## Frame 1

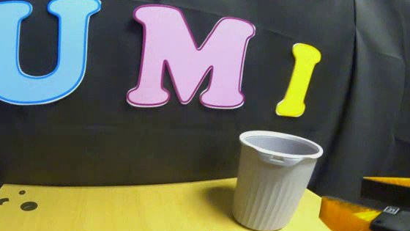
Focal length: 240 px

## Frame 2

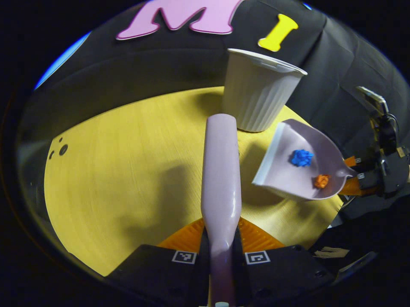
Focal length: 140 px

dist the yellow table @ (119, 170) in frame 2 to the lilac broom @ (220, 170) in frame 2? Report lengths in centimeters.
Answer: ~24.0 centimetres
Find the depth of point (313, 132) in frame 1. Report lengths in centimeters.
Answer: ~88.7 centimetres
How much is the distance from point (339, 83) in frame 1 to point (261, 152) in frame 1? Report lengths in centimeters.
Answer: ~61.0 centimetres
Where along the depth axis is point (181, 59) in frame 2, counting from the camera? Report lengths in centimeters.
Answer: ~31.9 centimetres
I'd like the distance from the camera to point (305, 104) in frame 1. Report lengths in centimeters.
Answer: ~80.6 centimetres
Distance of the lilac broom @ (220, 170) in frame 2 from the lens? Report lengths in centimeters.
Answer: ~11.7 centimetres
